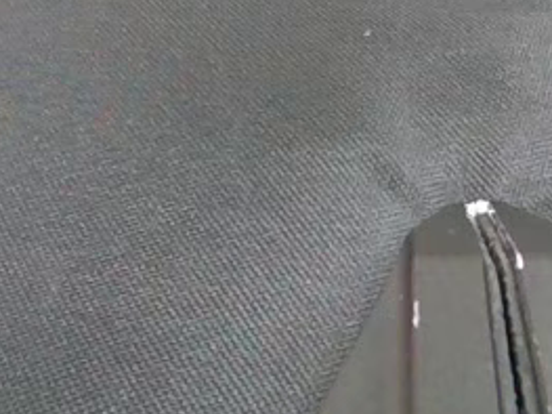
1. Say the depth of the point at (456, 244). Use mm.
77 mm.
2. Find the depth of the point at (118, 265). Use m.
0.107 m.
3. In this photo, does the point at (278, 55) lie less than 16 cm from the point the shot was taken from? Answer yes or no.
Yes.
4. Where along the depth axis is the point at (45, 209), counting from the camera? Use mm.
116 mm.
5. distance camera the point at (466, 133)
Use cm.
11.4 cm.
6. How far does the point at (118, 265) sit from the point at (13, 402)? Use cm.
1.9 cm.
